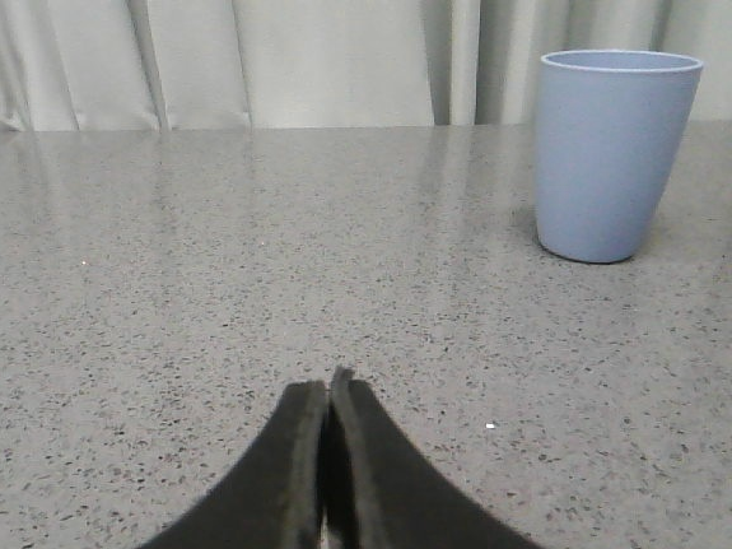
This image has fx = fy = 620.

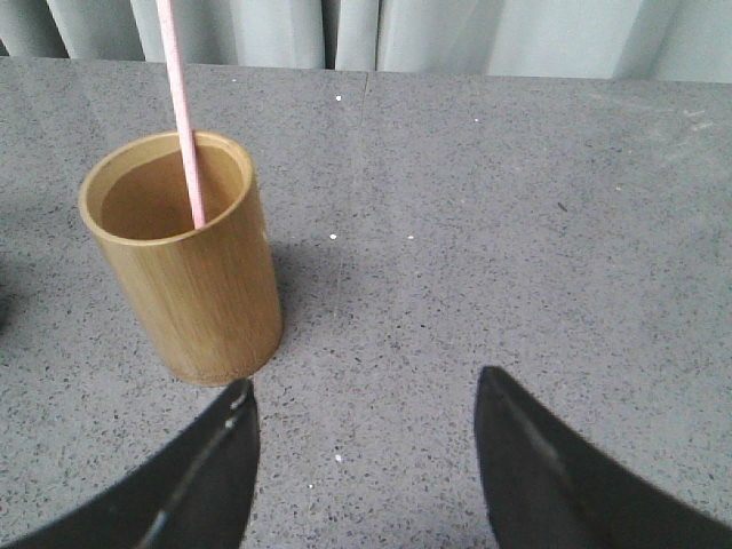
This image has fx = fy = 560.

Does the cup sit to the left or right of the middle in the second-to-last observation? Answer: right
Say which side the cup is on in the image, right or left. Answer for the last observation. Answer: left
